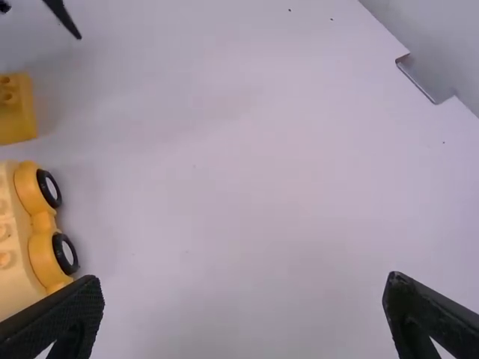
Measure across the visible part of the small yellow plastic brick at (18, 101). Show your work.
Physical size ≈ 5.5 cm
Opposite edges: (18, 72), (18, 141)
Size in pixels = 141 - 72 = 69 px
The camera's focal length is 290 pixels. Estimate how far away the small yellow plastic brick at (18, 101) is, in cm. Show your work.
Depth = focal length × physical size / size in pixels = 290 × 5.5 / 69 = 23.1 cm
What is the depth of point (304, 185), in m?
0.24
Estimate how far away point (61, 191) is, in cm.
21.3
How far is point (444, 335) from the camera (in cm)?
6.7
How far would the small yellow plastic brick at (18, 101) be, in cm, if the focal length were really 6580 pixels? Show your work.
Depth = focal length × physical size / size in pixels = 6580 × 5.5 / 69 = 524.5 cm
